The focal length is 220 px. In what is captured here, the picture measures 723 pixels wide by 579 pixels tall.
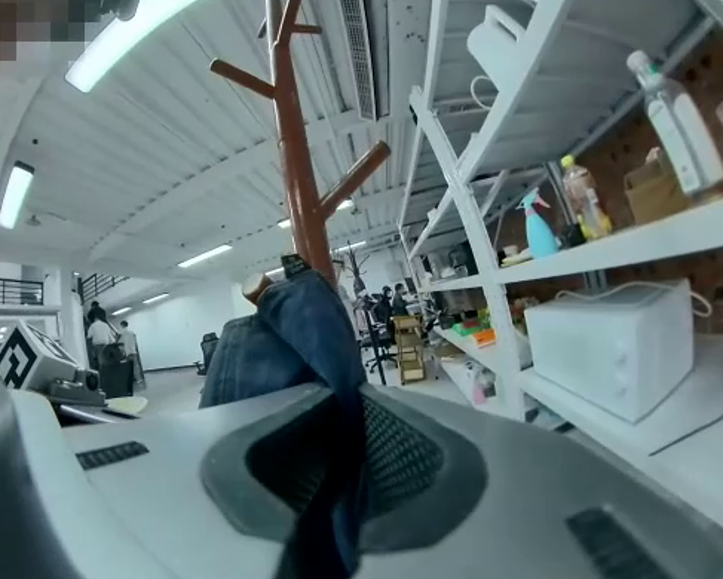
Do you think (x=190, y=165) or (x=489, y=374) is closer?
(x=489, y=374)

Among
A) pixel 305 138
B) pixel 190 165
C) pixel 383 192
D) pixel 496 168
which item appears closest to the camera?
pixel 305 138

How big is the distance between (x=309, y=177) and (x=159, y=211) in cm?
320.8

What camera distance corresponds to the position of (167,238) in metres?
3.003

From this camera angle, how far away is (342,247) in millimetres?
4526

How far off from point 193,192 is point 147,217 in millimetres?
885

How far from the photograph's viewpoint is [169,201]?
2.052 meters

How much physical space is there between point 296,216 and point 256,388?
148mm

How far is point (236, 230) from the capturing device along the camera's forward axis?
3.699 meters

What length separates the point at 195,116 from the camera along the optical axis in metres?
1.302

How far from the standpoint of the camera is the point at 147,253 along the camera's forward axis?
124.10 inches

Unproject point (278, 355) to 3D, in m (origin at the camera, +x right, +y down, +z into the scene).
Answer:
(-0.041, 0.033, 0.105)

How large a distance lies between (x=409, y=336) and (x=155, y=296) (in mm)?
6149

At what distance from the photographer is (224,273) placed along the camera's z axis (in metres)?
4.574

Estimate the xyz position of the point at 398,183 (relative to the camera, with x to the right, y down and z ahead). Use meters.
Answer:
(0.662, -1.842, 3.637)

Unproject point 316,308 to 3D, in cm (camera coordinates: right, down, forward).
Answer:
(-2.1, 0.9, 10.7)

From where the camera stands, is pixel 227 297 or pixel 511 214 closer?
pixel 511 214

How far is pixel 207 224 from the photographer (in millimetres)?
3122

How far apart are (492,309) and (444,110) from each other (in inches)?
38.94

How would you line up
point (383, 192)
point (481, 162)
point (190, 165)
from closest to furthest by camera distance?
point (481, 162) → point (190, 165) → point (383, 192)

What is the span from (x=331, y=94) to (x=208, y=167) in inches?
60.93

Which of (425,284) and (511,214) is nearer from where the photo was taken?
(511,214)

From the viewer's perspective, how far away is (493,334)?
46.83 inches
